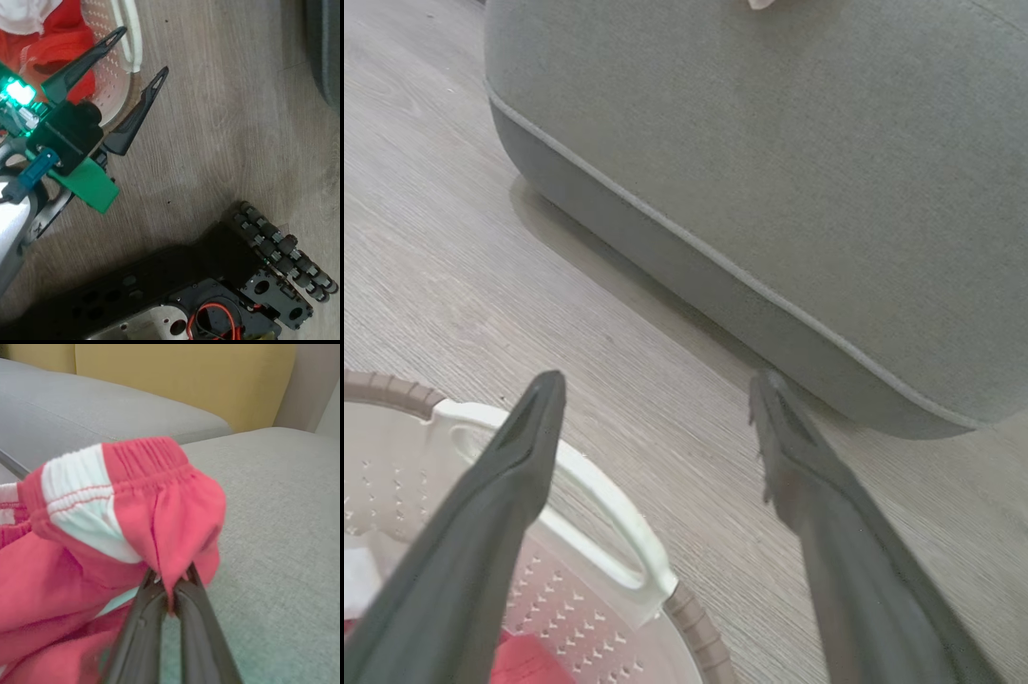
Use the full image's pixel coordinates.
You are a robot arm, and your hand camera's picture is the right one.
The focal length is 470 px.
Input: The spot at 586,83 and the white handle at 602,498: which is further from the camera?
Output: The spot at 586,83 is the more distant one.
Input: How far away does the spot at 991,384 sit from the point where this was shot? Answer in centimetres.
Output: It's 35 centimetres away.
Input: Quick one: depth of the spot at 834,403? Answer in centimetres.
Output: Looks like 45 centimetres.
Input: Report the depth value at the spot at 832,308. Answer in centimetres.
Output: Roughly 37 centimetres.
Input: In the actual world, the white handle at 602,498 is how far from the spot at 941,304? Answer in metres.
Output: Roughly 0.28 metres.
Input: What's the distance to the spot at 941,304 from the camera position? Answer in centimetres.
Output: Approximately 33 centimetres.
